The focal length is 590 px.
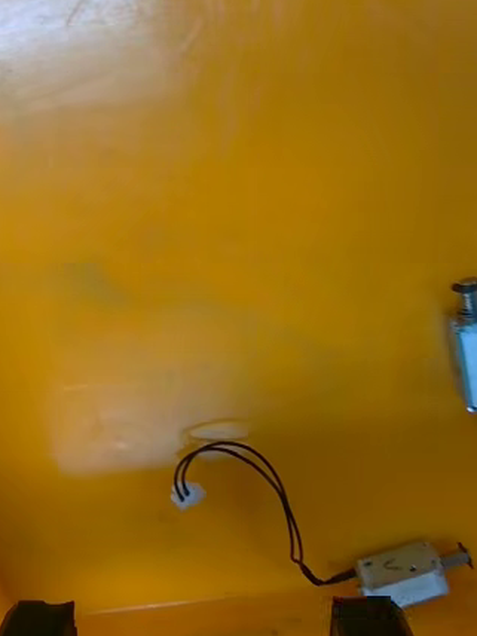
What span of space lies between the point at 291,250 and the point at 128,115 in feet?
0.135

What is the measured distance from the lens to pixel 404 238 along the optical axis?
12.0cm

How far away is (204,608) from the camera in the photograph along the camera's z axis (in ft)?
0.529

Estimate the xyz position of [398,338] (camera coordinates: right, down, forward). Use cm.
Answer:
(3.5, 0.5, 12.9)

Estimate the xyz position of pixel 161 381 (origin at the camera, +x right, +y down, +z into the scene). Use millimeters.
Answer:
(-18, 15, 134)

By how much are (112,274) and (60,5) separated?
0.164ft

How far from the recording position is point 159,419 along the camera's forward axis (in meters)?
0.138

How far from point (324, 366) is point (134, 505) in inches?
2.45

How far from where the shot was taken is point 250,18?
10.3 centimetres

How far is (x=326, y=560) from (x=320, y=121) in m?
0.112

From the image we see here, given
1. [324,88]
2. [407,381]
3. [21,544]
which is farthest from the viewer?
[21,544]

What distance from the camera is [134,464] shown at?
143mm

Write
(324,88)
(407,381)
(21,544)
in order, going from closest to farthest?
1. (324,88)
2. (407,381)
3. (21,544)

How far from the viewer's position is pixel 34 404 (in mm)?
136

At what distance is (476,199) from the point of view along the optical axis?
0.117 meters

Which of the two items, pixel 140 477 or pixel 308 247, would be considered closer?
pixel 308 247

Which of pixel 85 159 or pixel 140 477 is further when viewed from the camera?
pixel 140 477

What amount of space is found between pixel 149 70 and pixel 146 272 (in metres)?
0.039

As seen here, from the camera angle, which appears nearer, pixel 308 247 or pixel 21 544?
pixel 308 247

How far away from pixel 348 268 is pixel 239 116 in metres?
0.037

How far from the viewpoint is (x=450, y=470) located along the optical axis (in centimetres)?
14.4

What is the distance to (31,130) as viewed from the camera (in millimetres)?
110

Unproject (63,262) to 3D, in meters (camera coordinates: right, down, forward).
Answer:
(-0.037, -0.012, 0.121)
